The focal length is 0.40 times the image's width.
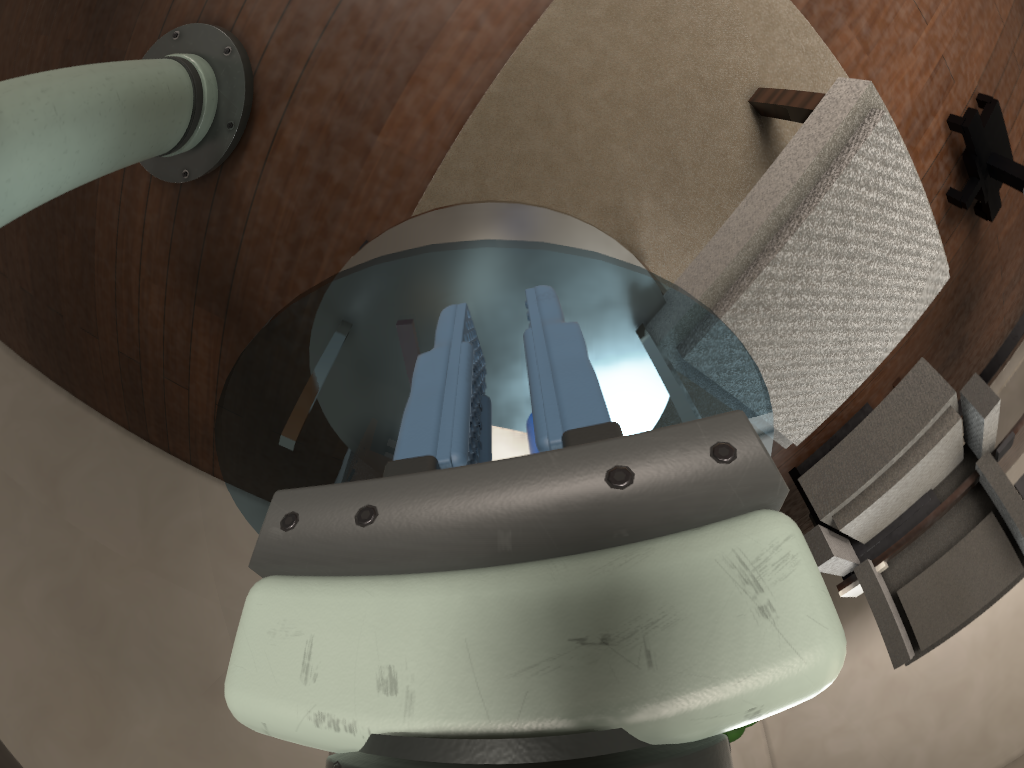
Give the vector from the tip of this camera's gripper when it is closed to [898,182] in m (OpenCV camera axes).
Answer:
(0.785, -0.387, 0.331)

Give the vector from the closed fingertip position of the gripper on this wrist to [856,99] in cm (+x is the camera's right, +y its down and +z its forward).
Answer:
(65.1, -51.4, 27.9)

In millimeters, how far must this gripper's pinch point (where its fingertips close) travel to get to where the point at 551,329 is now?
40

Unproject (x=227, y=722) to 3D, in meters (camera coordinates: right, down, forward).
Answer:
(-1.130, 1.345, 0.926)

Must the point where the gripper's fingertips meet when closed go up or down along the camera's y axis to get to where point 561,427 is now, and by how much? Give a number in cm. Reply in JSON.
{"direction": "down", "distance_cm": 3.1}

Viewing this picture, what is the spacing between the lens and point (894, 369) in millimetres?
1425

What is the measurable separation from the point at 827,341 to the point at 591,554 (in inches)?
38.57

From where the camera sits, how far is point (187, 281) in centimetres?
103.9

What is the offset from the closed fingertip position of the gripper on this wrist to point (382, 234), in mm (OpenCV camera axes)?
(-232, -249, 527)

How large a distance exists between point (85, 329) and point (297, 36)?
1549mm

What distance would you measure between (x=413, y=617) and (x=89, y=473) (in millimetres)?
2357

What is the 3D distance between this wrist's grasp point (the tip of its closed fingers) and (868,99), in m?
0.901

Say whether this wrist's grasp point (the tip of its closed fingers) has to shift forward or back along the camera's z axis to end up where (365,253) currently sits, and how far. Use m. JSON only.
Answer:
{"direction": "forward", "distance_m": 0.546}

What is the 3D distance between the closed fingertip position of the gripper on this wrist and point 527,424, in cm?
32.2

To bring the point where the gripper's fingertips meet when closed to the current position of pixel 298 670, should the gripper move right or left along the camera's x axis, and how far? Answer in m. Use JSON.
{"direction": "left", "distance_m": 0.028}

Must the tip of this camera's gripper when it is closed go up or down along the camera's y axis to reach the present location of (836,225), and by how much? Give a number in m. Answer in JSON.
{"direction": "up", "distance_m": 0.279}

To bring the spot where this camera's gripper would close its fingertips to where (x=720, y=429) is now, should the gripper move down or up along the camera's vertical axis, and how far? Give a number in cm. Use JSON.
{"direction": "down", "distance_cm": 2.9}

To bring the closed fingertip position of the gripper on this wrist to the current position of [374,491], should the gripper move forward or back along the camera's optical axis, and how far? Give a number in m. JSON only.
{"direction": "back", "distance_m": 0.083}

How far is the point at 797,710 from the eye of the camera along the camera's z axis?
6.749ft

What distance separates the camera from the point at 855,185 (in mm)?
504
